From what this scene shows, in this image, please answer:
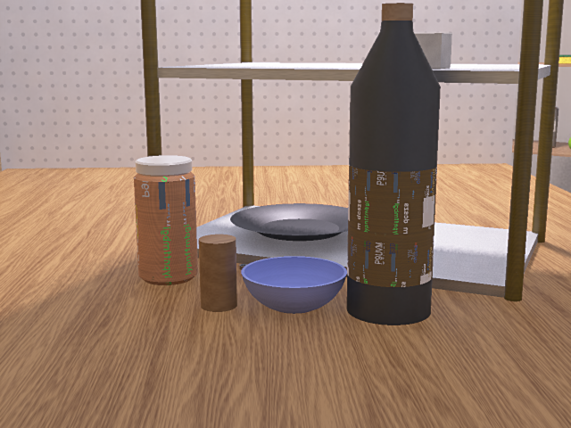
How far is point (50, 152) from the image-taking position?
66.15 inches

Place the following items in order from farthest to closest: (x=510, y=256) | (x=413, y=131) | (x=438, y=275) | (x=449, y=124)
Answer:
(x=449, y=124) > (x=438, y=275) > (x=510, y=256) > (x=413, y=131)

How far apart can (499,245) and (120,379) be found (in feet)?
1.84

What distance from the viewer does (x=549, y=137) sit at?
3.291 ft

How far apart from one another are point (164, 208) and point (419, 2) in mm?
1034

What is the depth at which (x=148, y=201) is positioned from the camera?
2.728 feet

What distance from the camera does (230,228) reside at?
42.08 inches

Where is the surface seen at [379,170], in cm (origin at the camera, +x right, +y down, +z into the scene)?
(9.0, -4.1, 70.1)

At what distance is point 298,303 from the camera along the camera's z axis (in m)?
0.74

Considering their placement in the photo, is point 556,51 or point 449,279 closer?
point 449,279

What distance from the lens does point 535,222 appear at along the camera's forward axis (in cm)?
103.3

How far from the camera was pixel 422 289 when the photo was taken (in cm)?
73.5

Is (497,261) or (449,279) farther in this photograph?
(497,261)

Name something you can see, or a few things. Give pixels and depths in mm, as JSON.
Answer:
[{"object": "cylinder", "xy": [218, 273], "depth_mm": 761}, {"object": "bottle", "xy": [393, 176], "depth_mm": 699}]

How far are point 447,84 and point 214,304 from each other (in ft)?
3.59

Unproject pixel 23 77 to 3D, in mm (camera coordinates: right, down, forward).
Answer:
(-584, -306, 1641)

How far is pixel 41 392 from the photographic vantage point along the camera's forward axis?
0.59 metres

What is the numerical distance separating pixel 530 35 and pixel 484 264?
0.936 feet
